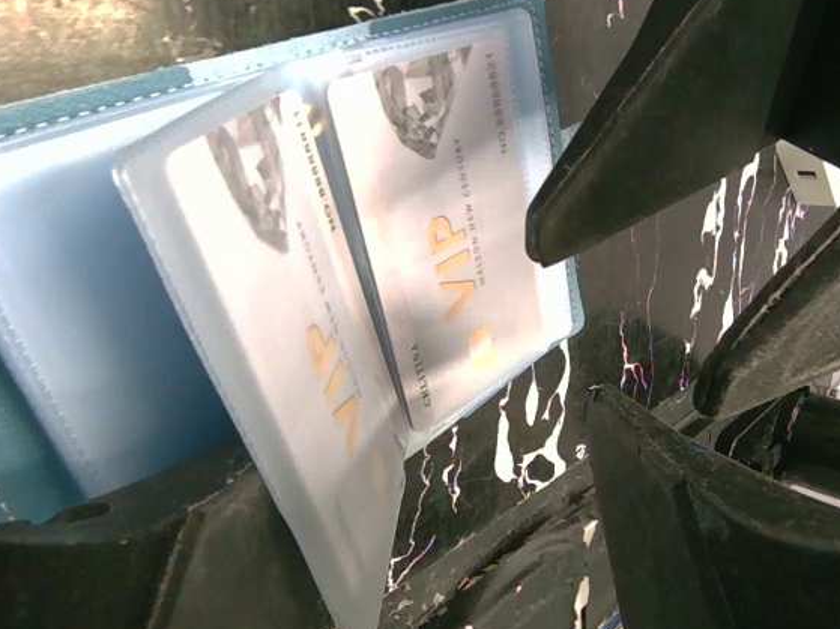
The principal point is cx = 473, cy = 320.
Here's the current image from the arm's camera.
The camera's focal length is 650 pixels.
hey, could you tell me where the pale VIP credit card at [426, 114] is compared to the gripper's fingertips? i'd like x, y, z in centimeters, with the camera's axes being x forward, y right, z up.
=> (-0.4, -0.8, 6.4)
